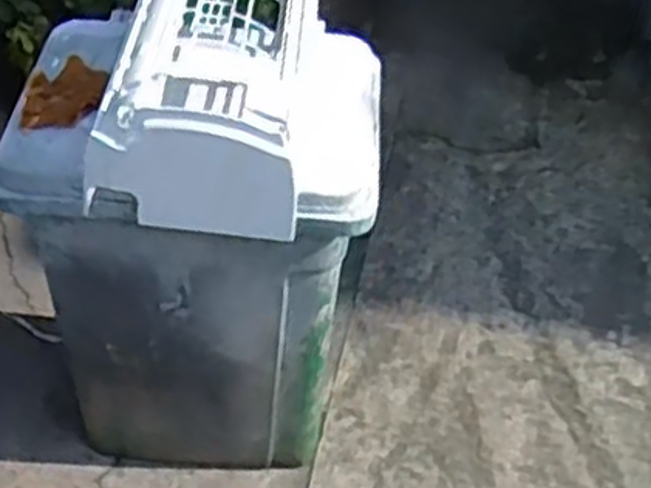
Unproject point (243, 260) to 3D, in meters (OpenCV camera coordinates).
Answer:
(-0.113, 0.022, 1.373)

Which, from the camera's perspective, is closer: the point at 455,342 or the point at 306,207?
the point at 306,207

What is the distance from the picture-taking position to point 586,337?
1.96 m

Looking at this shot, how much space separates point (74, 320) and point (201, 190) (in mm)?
475

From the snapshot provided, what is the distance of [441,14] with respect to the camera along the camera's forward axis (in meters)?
2.75

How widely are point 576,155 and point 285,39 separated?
1.31 m

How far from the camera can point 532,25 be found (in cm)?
266.9

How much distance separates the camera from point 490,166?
2.34 m

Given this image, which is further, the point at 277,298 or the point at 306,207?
the point at 277,298

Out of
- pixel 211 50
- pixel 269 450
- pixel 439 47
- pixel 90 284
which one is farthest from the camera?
pixel 439 47

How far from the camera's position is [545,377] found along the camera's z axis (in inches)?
74.26

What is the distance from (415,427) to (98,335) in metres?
0.62

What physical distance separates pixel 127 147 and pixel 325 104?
0.36m

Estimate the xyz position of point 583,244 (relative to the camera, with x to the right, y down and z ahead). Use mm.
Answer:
(545, 2, 2140)

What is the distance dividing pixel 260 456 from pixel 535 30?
150.9 centimetres

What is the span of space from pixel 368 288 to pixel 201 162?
0.99 metres

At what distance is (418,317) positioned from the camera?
1.99 metres

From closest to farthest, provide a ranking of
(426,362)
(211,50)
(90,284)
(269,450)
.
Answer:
(211,50) → (90,284) → (269,450) → (426,362)

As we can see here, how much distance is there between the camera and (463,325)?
1975mm

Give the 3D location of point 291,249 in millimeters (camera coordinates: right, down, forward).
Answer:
(-47, 7, 1371)

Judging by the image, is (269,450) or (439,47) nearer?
(269,450)

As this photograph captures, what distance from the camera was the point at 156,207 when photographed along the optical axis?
1.14 m

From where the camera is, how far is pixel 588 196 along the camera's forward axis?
2259 millimetres
